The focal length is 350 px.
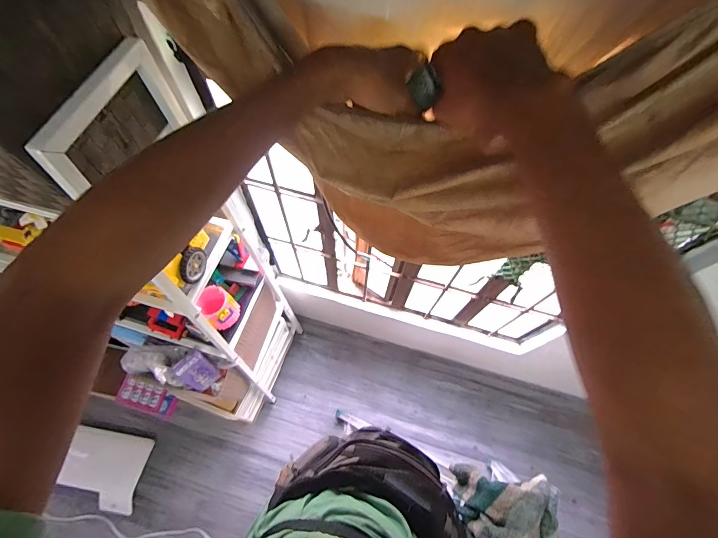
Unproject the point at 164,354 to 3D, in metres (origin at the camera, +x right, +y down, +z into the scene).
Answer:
(-0.588, 0.260, 1.054)

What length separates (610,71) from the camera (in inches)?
9.47

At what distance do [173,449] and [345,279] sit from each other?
111.6 centimetres

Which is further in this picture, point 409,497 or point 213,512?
point 213,512

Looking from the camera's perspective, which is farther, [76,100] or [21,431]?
[76,100]

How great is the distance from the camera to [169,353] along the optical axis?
3.466 ft

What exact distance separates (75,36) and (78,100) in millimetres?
70

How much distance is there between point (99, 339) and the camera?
0.699 feet

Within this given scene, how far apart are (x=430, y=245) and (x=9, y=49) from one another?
52.2 centimetres

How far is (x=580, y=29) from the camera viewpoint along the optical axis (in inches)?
14.30

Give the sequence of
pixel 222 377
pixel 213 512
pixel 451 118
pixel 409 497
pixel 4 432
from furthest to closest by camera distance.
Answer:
pixel 213 512, pixel 222 377, pixel 409 497, pixel 451 118, pixel 4 432

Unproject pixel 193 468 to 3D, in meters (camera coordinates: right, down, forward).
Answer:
(-0.749, 0.904, 1.582)

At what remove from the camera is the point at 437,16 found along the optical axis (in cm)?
41.3

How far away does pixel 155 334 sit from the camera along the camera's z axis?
1.06 m

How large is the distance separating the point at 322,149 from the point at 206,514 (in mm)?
1767

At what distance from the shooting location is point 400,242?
541 mm

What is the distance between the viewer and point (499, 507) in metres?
0.57

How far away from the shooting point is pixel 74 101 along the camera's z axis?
0.41m

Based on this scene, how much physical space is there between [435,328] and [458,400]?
1.577 feet

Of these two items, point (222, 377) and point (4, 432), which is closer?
point (4, 432)

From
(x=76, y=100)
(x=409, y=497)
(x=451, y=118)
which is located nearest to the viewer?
(x=451, y=118)

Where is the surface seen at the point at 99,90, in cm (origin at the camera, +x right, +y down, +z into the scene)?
(-31.7, -21.8, 42.7)

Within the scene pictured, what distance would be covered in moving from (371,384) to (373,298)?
1.842 ft
